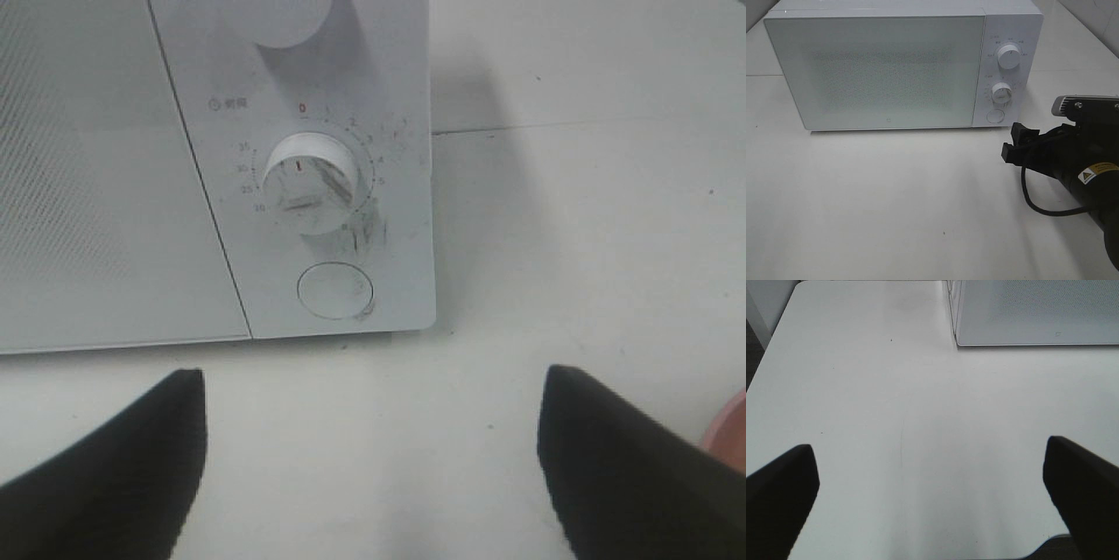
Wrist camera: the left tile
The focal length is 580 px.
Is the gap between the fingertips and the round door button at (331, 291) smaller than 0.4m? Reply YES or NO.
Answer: YES
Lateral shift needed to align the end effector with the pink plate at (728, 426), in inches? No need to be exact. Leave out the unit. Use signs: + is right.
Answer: +5
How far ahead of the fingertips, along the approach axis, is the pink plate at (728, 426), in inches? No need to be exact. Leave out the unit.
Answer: 3
